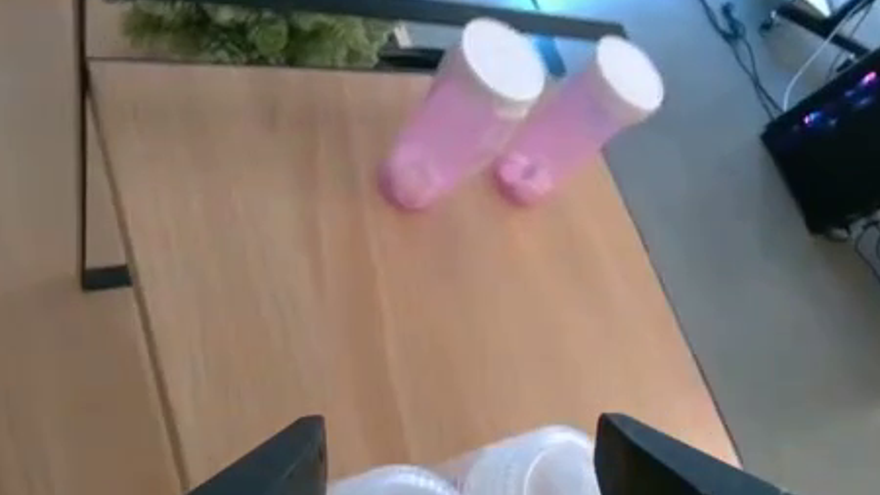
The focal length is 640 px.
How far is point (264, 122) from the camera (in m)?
0.198
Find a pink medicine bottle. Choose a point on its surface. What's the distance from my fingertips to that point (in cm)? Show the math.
Where the fingertips would meet: at (473, 440), depth ≈ 10.9 cm
Pink medicine bottle: at (484, 94), depth ≈ 16.3 cm
Forward = object depth - fingertip depth = 16.3 - 10.9 = 5.4 cm
Right of the fingertips ≈ 0.8 cm
Down from the fingertips ≈ -8.0 cm
Straight-line distance = √(forward² + right² + down²) = √(5.4² + 0.8² + (-8.0)²) = 9.7 cm
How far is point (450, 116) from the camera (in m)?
0.175
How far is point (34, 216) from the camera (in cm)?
30.0
